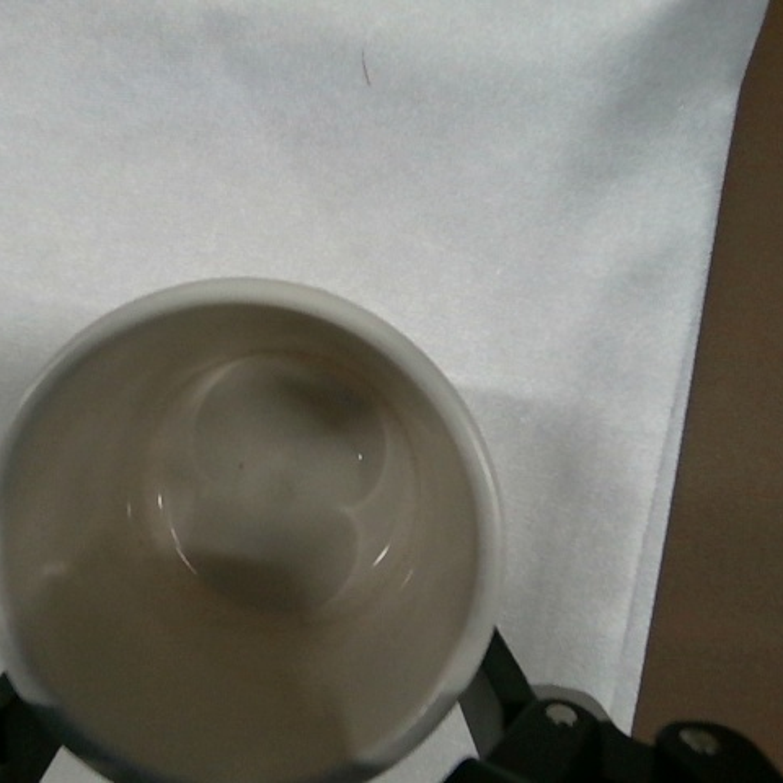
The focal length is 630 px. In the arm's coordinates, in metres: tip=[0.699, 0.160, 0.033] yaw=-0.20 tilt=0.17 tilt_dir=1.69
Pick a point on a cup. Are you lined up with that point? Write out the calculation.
Cup: pixel (242, 537)
Going straight down, the gripper lands at: (281, 598)
Error right in the image: about -0.011 m
Error up in the image: about 0.018 m
Image right, in the arm's axes = (cos(yaw), sin(yaw)) = (cos(-0.20), sin(-0.20)) = (0.980, -0.199)
Image up, in the arm's axes = (-sin(yaw), cos(yaw)) = (0.199, 0.980)
Move = error right * image right + error up * image up = -0.011 * (0.980, -0.199) + 0.018 * (0.199, 0.980) = (-0.007, 0.020) m
Goal = tip + move = (0.699, 0.160) + (-0.007, 0.020) = (0.692, 0.180) m
Length of the move = sqrt((-0.007)^2 + 0.020^2) = 0.021 m
Lined up (within 0.02 m)? 0.021 >= 0.02, so no
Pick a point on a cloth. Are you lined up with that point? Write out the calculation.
Cloth: pixel (490, 172)
Going straight down, the gripper lands at: (281, 598)
Error right in the image: about 0.066 m
Error up in the image: about 0.129 m
Image right, in the arm's axes = (cos(yaw), sin(yaw)) = (cos(-0.20), sin(-0.20)) = (0.980, -0.199)
Image up, in the arm's axes = (-sin(yaw), cos(yaw)) = (0.199, 0.980)
Move = error right * image right + error up * image up = 0.066 * (0.980, -0.199) + 0.129 * (0.199, 0.980) = (0.090, 0.113) m
Goal = tip + move = (0.699, 0.160) + (0.090, 0.113) = (0.789, 0.273) m
Length of the move = sqrt(0.090^2 + 0.113^2) = 0.144 m
Lined up (within 0.02 m)? 0.144 >= 0.02, so no
